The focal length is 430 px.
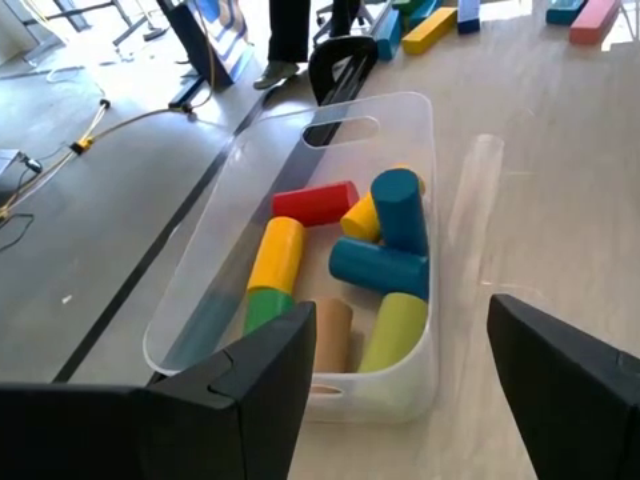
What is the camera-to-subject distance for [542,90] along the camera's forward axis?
36.7cm

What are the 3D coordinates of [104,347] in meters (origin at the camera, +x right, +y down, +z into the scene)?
(-0.782, 0.392, 1.620)

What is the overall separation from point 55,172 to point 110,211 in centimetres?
78.8

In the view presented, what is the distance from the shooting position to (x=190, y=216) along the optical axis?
1.976 metres

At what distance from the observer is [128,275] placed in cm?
184.9

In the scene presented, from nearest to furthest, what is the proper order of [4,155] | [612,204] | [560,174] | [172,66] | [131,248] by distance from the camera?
1. [612,204]
2. [560,174]
3. [131,248]
4. [4,155]
5. [172,66]

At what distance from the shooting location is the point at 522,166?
1.043 feet

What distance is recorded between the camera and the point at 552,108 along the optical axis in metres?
0.348

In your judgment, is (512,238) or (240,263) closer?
(512,238)

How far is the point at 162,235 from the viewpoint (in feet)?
6.407

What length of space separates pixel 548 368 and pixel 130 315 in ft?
5.910

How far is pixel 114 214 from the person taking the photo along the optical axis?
2.201 metres

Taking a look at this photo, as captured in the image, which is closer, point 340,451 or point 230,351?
point 230,351

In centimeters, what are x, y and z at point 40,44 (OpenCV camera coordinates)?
(-261.0, -183.3, 421.9)

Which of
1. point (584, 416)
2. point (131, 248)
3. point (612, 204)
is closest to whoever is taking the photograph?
point (584, 416)

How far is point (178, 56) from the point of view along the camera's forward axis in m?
3.269

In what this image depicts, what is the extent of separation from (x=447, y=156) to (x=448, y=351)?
0.571ft

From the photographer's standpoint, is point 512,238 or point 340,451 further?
point 512,238

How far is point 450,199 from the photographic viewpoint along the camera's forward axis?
32.1 cm

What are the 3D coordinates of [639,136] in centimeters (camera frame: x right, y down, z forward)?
(23.4, -7.6, 29.8)

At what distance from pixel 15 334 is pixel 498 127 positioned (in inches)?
83.21

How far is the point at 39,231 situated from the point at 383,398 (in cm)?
261.7

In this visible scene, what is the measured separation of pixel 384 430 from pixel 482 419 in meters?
0.051
